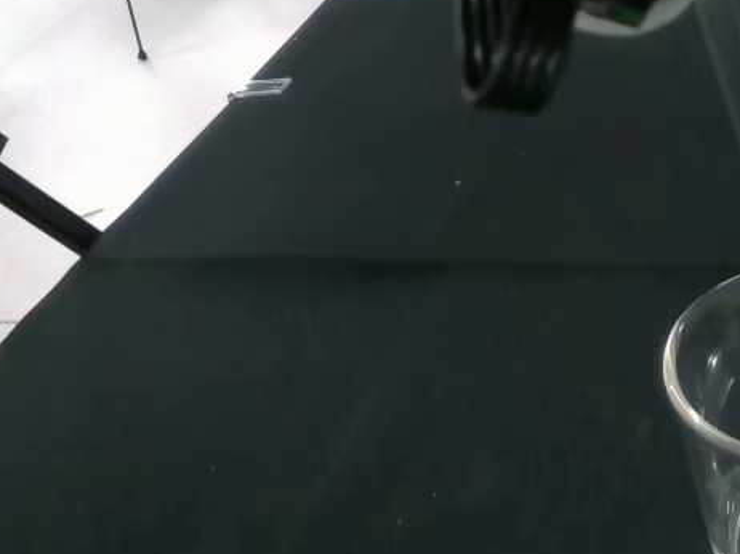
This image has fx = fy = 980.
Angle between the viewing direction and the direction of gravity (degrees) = 55
